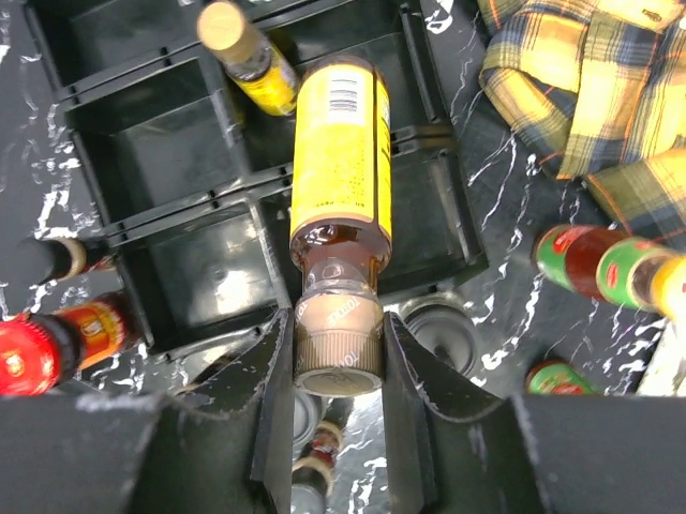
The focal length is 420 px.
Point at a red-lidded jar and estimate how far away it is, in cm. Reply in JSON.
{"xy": [44, 347], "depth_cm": 32.4}
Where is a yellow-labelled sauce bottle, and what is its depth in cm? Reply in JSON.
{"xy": [341, 230], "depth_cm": 14.3}
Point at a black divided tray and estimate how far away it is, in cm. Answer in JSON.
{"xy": [208, 272], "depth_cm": 43.7}
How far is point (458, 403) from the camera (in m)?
0.08
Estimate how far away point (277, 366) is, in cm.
9.9
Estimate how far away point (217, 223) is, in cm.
42.8
